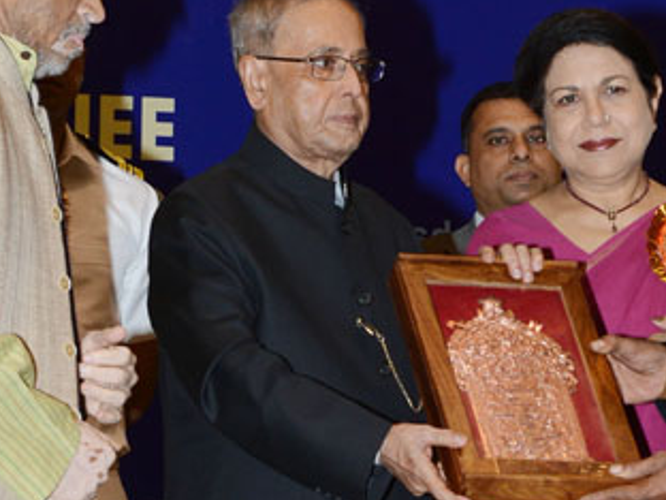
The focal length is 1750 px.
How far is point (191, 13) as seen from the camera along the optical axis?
5.88m

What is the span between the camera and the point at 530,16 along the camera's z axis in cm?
610

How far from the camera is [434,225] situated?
19.9 ft

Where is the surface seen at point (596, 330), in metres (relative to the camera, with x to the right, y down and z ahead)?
(0.47, 0.14, 3.10)

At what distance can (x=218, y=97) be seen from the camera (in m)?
5.89

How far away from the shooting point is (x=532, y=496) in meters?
2.86

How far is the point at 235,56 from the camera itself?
3.46 m

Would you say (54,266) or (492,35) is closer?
(54,266)

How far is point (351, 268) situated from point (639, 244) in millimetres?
601

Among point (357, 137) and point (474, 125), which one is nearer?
point (357, 137)

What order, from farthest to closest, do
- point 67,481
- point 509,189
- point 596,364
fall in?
point 509,189 > point 596,364 > point 67,481

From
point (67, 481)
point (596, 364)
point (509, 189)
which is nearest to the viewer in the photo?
point (67, 481)

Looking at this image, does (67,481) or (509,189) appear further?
(509,189)

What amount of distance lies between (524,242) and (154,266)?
30.8 inches

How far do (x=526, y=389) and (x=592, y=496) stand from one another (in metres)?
0.28

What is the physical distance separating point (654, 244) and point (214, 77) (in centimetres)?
275

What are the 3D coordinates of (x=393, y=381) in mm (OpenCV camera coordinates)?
(111, 239, 3184)

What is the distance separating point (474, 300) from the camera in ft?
10.0

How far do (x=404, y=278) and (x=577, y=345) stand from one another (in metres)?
0.34

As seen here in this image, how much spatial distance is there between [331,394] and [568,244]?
75cm

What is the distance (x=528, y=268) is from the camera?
311 centimetres

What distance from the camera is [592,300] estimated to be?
10.2ft

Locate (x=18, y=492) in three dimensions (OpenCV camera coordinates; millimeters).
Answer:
(-450, 347, 2529)
